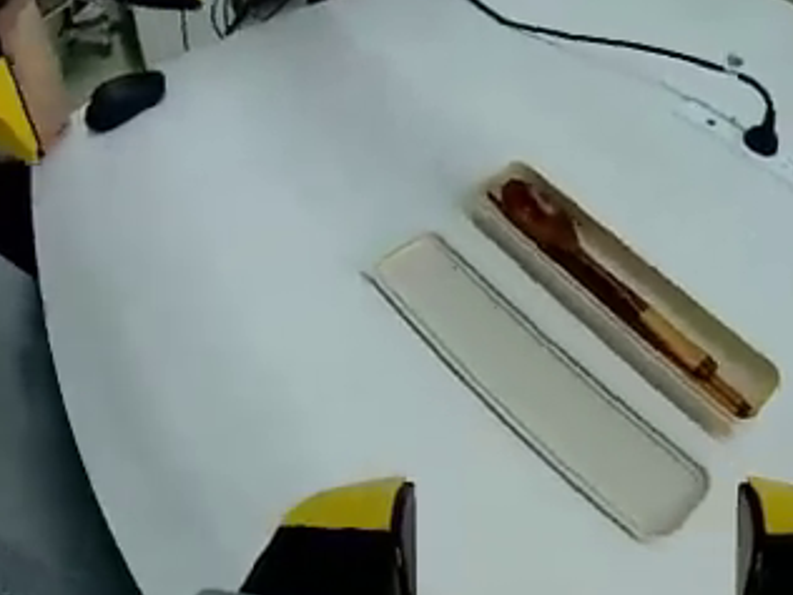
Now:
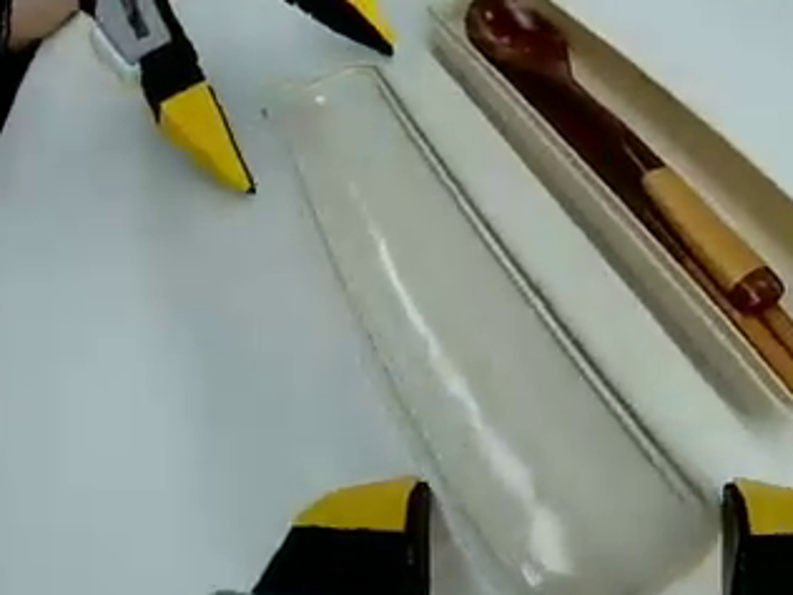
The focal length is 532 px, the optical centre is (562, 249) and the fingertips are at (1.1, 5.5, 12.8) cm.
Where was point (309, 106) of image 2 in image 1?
[403, 269]
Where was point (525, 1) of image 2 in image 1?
[537, 186]
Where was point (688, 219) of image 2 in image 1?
[667, 336]
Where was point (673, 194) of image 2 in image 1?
[657, 323]
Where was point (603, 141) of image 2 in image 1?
[610, 291]
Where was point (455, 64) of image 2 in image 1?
[497, 234]
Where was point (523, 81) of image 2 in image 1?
[547, 248]
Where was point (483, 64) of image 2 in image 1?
[515, 233]
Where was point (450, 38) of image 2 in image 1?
[488, 215]
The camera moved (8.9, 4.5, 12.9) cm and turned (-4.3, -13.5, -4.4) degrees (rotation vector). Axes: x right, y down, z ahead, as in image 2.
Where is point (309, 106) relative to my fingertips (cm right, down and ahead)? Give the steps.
In image 1: (403, 269)
Lens distortion: too large to triangulate
Estimated depth ≈ 21.4 cm
Right of the camera ≈ -11.4 cm
Down from the camera ≈ -6.4 cm
From the fingertips = (right, down, depth) - fingertips = (-11.4, -6.4, 21.4) - (1.1, 5.5, 12.8) = (-12.5, -11.9, 8.6) cm
Would the fingertips close on that exact spot? no
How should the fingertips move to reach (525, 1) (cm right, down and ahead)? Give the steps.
In image 1: (537, 186)
Lens distortion: large, but it mostly cancels out here
With the camera's turn undone = (537, 186) rotated by (4.3, 13.5, 4.4) degrees = (671, 147)
Parallax in x = 671 - 525 = 146 px
Pixels from centre = 671 - 562 = 109 px
Depth = (focal length × move right - pixels from centre × move ahead) / parallax = (532 × 8.9 - 109 × 12.9) / 146 = (4734.8 - 1406.1) / 146 = 3328.7 / 146 = 22.8 cm
Right of the camera ≈ -1.7 cm
Down from the camera ≈ -11.6 cm
From the fingertips = (right, down, depth) - fingertips = (-1.7, -11.6, 22.8) - (1.1, 5.5, 12.8) = (-2.8, -17.1, 10.0) cm
Would the fingertips close on that exact spot? no
